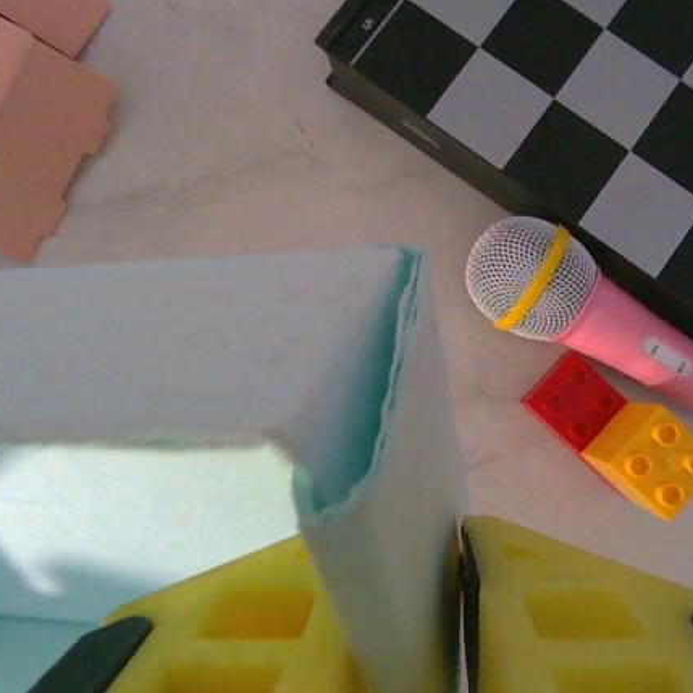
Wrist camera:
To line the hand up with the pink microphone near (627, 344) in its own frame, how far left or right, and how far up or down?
9.0 cm right; 6.0 cm down
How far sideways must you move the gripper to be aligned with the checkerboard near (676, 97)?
11.3 cm right
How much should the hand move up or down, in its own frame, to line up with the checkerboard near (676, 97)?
3.4 cm up
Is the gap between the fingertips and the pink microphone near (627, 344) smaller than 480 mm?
Yes
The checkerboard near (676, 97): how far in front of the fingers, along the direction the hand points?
Roughly 21.9 cm
